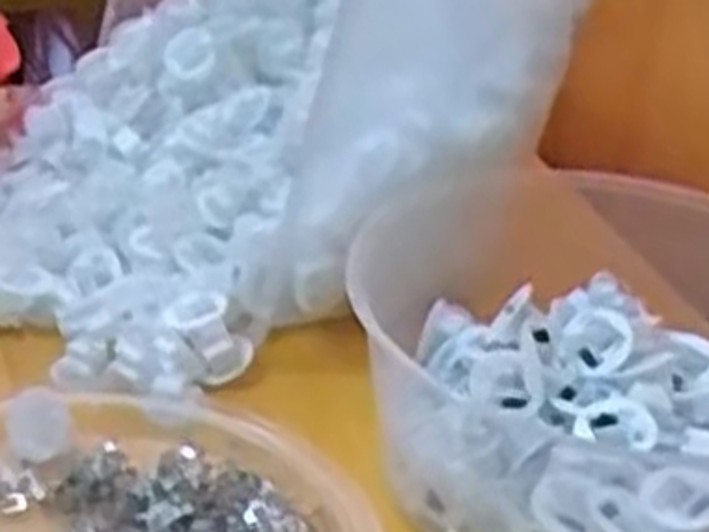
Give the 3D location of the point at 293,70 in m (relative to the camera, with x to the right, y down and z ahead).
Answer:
(-0.038, -0.120, 0.901)

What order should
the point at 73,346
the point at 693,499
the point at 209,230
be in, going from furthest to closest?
the point at 209,230 > the point at 73,346 > the point at 693,499

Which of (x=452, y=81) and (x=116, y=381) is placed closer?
(x=116, y=381)

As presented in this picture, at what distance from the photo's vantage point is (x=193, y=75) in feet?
3.040

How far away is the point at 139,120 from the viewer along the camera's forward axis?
3.035 feet

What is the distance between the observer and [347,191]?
29.80 inches

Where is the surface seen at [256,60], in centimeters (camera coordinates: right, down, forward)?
(-6.0, -12.6, 89.6)

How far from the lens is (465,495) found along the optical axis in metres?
0.614

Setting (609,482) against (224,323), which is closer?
(609,482)

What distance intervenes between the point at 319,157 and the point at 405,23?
0.079m

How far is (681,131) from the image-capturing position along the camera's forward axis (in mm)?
1000

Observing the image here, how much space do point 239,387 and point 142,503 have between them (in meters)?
0.120

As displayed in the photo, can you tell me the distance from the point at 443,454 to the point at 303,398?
0.138 meters

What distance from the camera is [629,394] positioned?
0.648 m

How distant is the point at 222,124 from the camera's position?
857 mm

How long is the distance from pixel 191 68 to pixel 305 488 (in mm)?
379

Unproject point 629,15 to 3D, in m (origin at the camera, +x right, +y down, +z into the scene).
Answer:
(0.180, -0.163, 0.982)

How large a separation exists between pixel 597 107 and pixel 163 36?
30.5 cm

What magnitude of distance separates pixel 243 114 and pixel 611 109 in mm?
292

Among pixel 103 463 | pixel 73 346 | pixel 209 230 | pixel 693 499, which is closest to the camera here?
pixel 693 499

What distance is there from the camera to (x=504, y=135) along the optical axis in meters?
0.764

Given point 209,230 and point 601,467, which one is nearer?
point 601,467

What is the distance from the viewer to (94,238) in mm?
809
